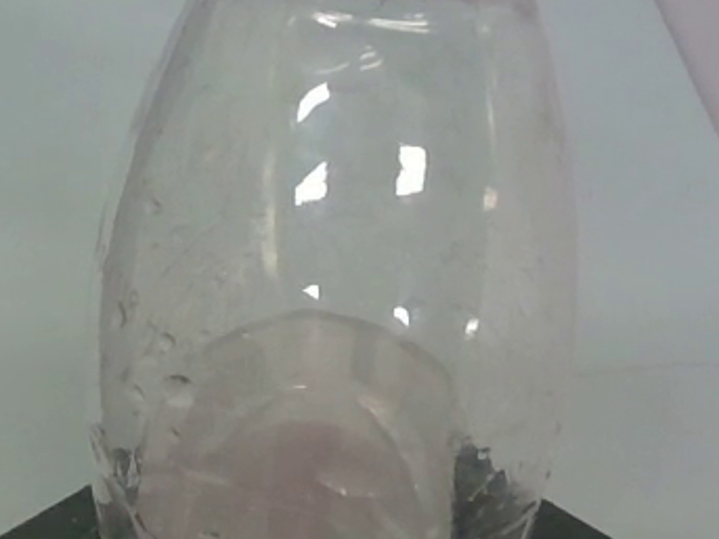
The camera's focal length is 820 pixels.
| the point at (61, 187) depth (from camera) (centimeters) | 33.8 |
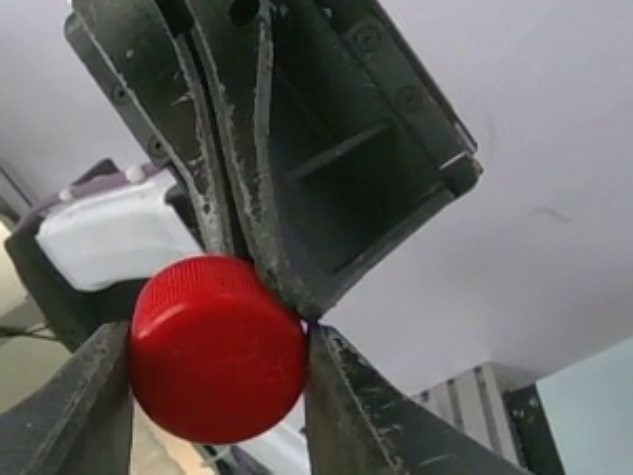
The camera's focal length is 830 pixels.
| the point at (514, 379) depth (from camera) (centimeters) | 83.6 |
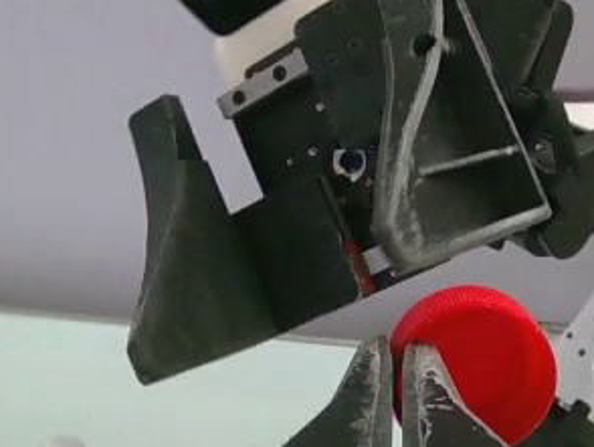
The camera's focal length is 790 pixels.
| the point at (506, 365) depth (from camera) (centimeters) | 14.5 |
